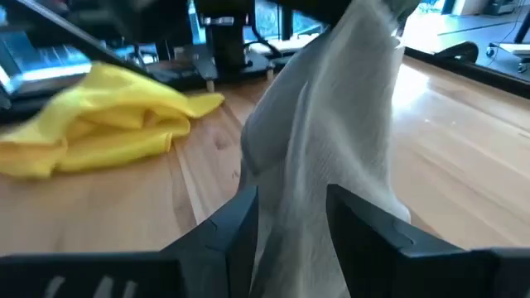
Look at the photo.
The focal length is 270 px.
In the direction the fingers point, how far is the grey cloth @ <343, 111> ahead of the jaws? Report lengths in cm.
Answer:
Approximately 3.8 centimetres.
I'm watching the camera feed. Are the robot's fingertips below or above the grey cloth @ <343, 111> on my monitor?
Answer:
The robot's fingertips appear below the grey cloth @ <343, 111> in the frame.
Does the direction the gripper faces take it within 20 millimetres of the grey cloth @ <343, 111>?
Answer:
no
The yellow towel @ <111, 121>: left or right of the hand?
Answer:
Left, that's it.
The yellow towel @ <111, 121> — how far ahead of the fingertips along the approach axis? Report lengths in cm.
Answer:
That'd be 21.3 centimetres.
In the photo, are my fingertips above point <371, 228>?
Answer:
Yes.
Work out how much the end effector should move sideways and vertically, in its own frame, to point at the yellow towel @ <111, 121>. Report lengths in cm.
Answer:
It's 19.6 centimetres to the left and 2.4 centimetres down.
